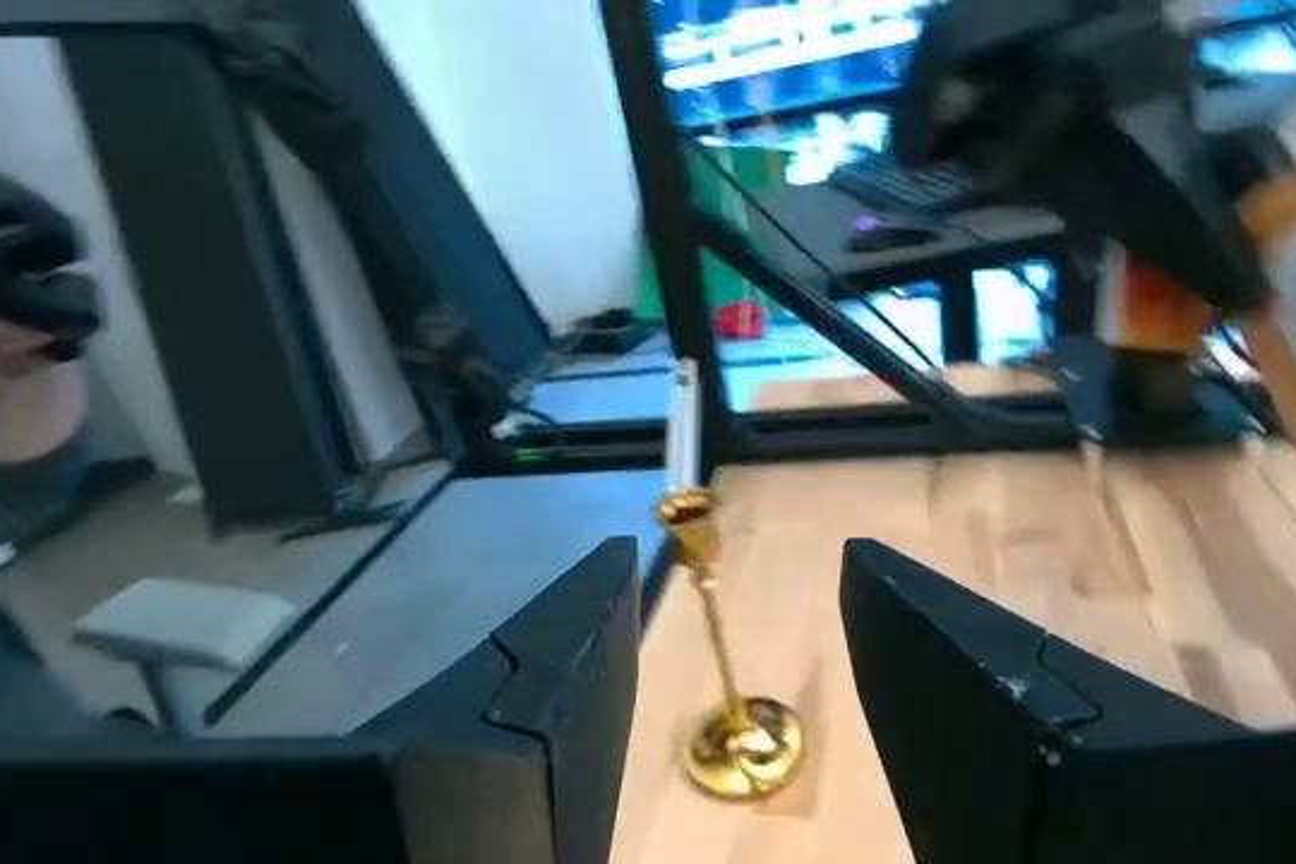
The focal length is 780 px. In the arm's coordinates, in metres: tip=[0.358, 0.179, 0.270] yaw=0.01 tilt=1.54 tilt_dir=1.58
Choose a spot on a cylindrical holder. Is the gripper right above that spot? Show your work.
Cylindrical holder: at (742, 754)
Spot straight below the gripper: below the picture
Gap right in the picture ≈ -0.036 m
Gap up in the picture ≈ 0.222 m
Picture right, in the arm's axes = (cos(yaw), sin(yaw)) = (cos(0.01), sin(0.01)) = (1.000, 0.010)
Picture up, in the arm's axes = (-sin(yaw), cos(yaw)) = (-0.010, 1.000)
Move = gap right × picture right + gap up × picture up = -0.036 × (1.000, 0.010) + 0.222 × (-0.010, 1.000) = (-0.038, 0.222) m
Goal = tip + move = (0.358, 0.179) + (-0.038, 0.222) = (0.320, 0.401) m
Distance to move = √((-0.038)² + 0.222²) = 0.225 m
Lined up (within 0.02 m)? 0.225 ≥ 0.02, so no
